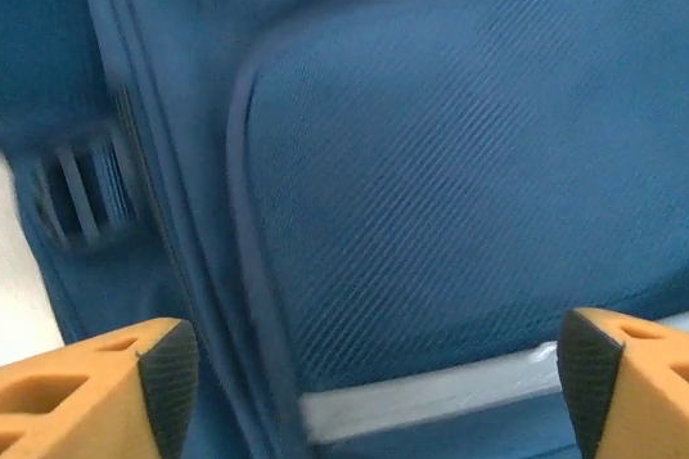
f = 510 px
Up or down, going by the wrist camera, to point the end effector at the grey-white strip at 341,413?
down
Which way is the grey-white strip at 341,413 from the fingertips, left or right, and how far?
left by 0.01 meters
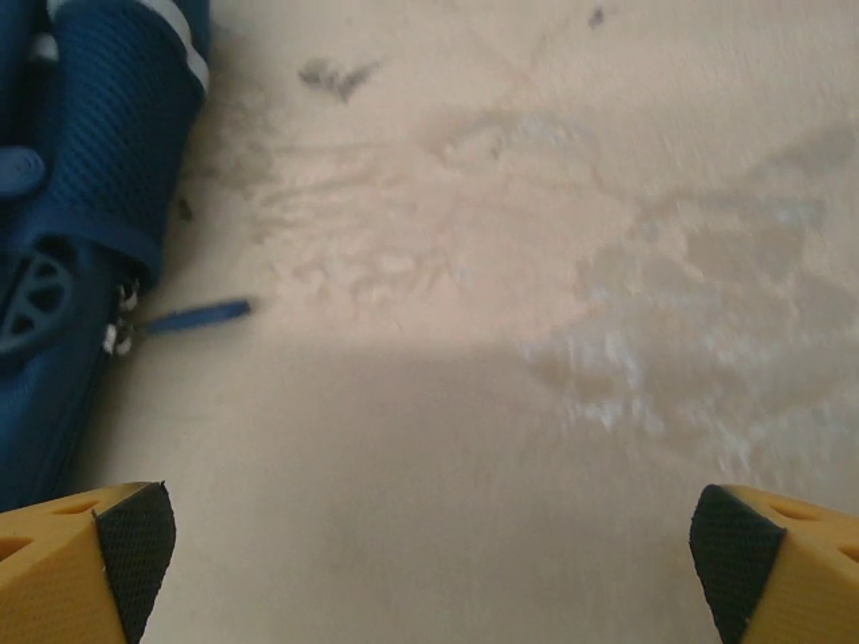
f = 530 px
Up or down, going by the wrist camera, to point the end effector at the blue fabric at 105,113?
up
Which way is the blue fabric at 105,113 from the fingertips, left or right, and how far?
left by 0.09 meters
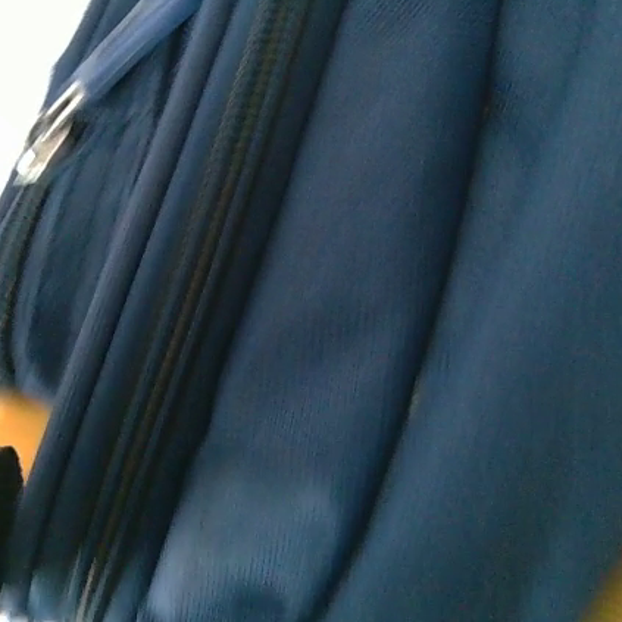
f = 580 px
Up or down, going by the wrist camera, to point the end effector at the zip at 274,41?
up
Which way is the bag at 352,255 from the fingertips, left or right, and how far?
right by 0.01 meters
